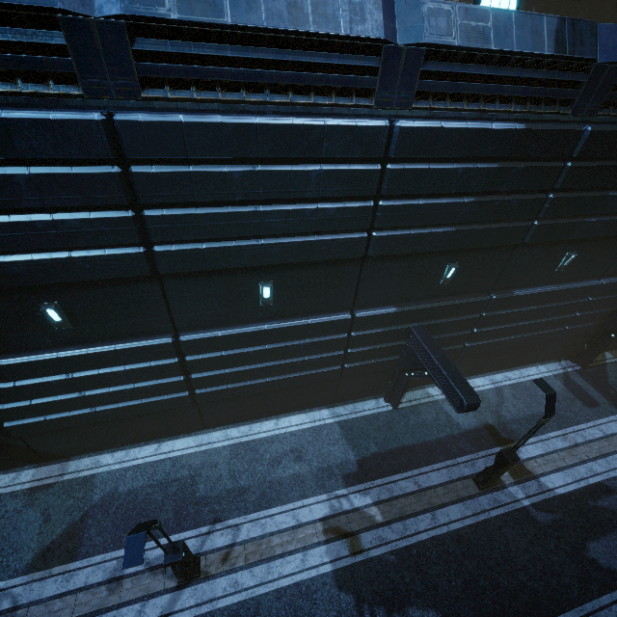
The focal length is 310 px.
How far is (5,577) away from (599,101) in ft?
74.0

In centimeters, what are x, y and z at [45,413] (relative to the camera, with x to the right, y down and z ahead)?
(-869, 346, 1020)

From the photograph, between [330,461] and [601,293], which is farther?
[601,293]

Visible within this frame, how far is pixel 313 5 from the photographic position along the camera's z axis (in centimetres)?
617

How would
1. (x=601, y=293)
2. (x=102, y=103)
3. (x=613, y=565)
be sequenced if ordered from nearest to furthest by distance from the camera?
1. (x=102, y=103)
2. (x=613, y=565)
3. (x=601, y=293)

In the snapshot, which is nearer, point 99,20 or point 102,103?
point 99,20

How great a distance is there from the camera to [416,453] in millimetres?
13359

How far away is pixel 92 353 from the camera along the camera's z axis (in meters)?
9.15

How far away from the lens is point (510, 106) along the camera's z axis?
8.13 meters

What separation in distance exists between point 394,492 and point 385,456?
1.39 m

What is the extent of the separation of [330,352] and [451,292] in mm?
5236

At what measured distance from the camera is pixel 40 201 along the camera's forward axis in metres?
6.39

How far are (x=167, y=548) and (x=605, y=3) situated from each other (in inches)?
1332

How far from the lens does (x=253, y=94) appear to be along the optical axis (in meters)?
6.56

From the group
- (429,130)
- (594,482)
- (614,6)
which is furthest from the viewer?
(614,6)

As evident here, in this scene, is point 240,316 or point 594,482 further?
point 594,482

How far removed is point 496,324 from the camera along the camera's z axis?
13.8m

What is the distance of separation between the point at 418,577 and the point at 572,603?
4868mm

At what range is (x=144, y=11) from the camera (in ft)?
17.9

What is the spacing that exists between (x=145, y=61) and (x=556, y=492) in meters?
19.1

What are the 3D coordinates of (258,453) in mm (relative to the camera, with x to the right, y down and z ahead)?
(-2083, 6088, 12945)

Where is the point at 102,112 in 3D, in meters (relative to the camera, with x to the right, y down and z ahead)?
(-3.95, -3.76, 5.91)

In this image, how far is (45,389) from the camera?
959cm
